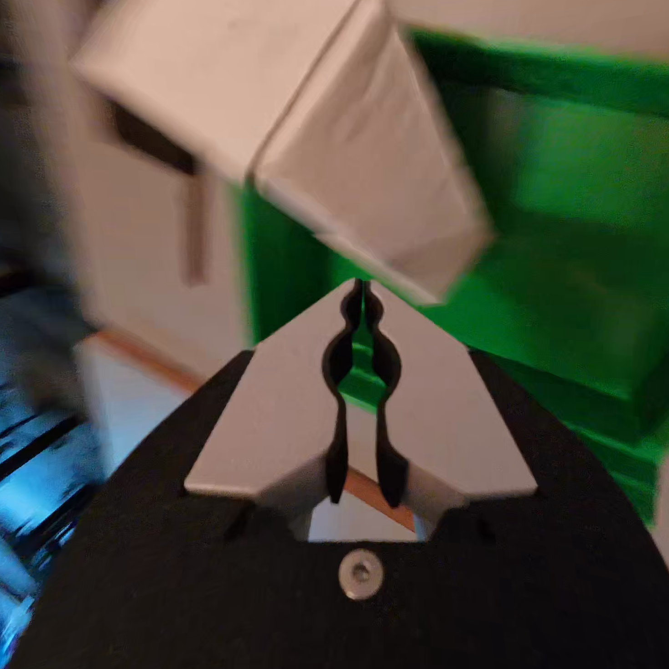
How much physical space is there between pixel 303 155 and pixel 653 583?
12.7 centimetres

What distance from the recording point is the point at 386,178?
13.9 centimetres

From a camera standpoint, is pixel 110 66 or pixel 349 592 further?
pixel 110 66

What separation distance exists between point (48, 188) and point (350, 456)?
5.809 ft

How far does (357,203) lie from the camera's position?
5.37 inches

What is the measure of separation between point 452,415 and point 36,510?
5.158 meters

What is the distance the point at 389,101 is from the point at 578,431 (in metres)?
0.246

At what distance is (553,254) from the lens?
242 millimetres

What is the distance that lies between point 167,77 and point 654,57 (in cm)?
23.7

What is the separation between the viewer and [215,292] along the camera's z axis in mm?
412

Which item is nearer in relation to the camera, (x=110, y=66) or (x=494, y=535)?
(x=494, y=535)

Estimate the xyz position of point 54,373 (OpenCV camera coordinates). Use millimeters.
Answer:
(-1793, 243, 2569)

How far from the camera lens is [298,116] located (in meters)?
0.112

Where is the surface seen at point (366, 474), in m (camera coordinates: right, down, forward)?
(0.044, 0.177, 0.472)

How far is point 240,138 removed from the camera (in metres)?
0.120

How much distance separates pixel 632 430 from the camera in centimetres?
24.5

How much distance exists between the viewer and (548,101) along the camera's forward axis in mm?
200

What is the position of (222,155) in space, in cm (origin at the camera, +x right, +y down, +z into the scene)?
(-3.6, -5.9, 12.2)

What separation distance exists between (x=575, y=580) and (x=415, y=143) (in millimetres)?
141

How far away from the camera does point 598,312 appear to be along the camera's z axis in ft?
0.814
